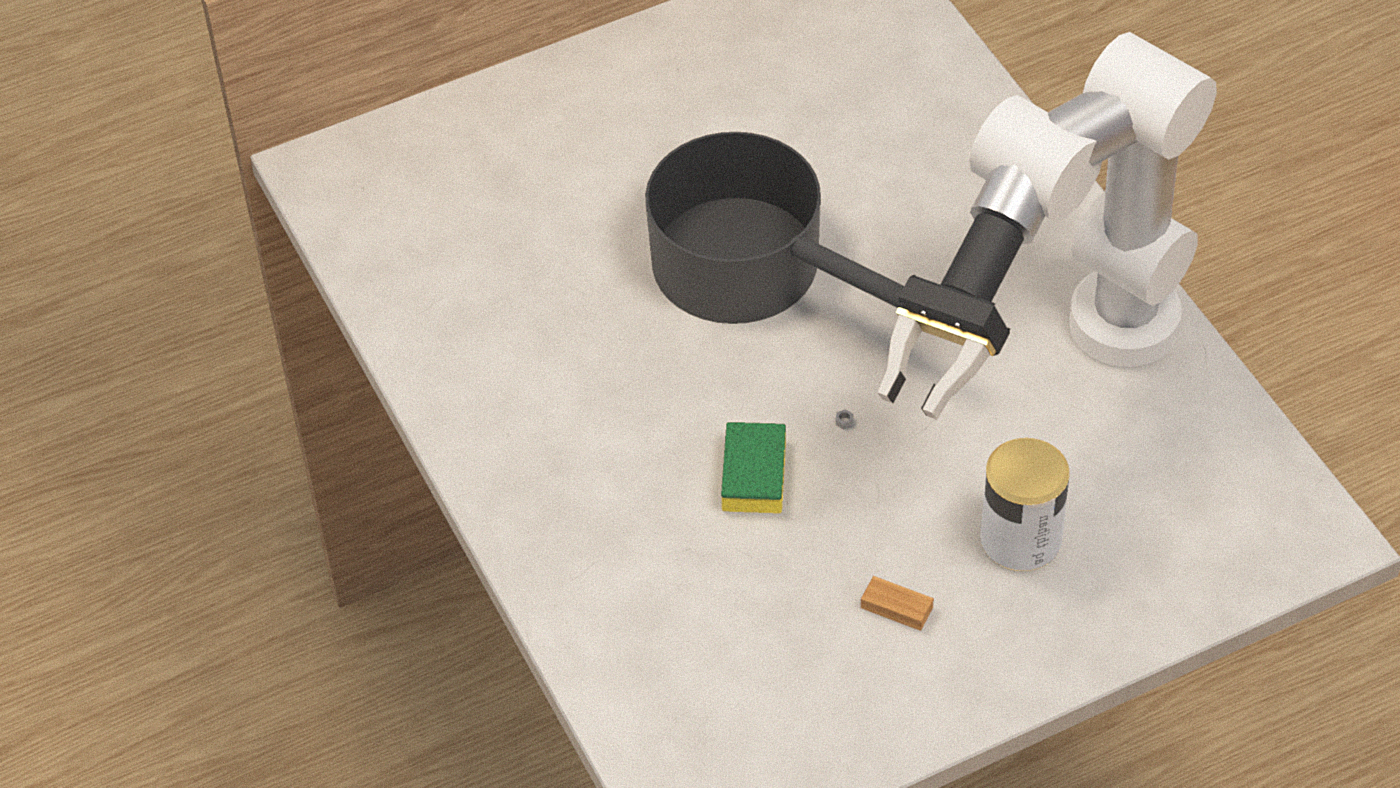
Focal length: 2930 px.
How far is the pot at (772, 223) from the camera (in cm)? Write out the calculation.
Actual size ≈ 18.0 cm
Edge pixels: (764, 135), (780, 312)
Size in pixels = √((780 - 764)² + (312 - 135)²) = 178 px
Distance = focal length · actual size / size in pixels = 2930 · 18.0 / 178 = 296.3 cm
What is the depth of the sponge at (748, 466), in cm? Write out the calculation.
Actual size ≈ 5.6 cm
Edge pixels: (723, 465), (784, 469)
Size in pixels = √((784 - 723)² + (469 - 465)²) = 61 px
Distance = focal length · actual size / size in pixels = 2930 · 5.6 / 61 = 269.0 cm
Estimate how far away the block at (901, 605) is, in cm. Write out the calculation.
Actual size ≈ 6.1 cm
Edge pixels: (864, 591), (928, 615)
Size in pixels = √((928 - 864)² + (615 - 591)²) = 68 px
Distance = focal length · actual size / size in pixels = 2930 · 6.1 / 68 = 262.8 cm
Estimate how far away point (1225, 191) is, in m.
4.03
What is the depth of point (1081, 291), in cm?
281.6
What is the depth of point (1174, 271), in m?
2.73
